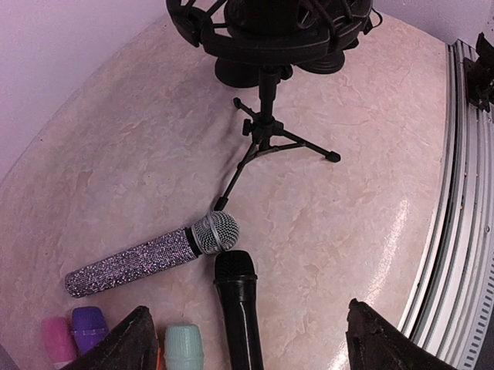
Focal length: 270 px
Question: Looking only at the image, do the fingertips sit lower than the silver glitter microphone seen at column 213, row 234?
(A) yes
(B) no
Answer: A

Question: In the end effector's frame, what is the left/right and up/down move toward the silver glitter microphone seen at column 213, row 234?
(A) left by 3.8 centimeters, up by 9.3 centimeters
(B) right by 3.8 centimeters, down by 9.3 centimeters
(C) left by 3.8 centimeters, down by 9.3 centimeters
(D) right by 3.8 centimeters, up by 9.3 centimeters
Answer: C

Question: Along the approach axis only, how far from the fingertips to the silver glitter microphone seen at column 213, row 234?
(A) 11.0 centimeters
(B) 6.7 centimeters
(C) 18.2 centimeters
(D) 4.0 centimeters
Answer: C

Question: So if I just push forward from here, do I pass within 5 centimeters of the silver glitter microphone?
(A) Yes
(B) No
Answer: B

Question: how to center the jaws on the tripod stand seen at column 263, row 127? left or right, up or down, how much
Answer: right by 1.9 centimeters, up by 0.6 centimeters

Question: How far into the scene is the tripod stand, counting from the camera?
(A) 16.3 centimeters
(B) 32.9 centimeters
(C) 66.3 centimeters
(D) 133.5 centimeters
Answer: B

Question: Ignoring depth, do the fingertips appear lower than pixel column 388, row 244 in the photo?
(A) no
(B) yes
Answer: B

